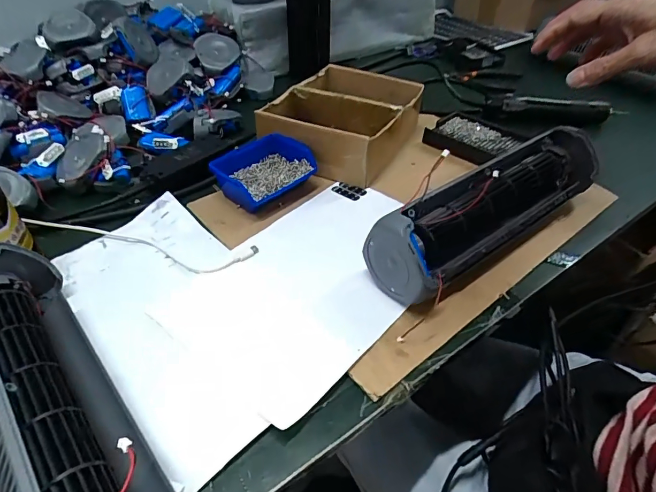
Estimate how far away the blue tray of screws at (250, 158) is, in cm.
52.3
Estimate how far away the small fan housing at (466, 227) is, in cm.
44.8
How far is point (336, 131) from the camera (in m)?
0.59
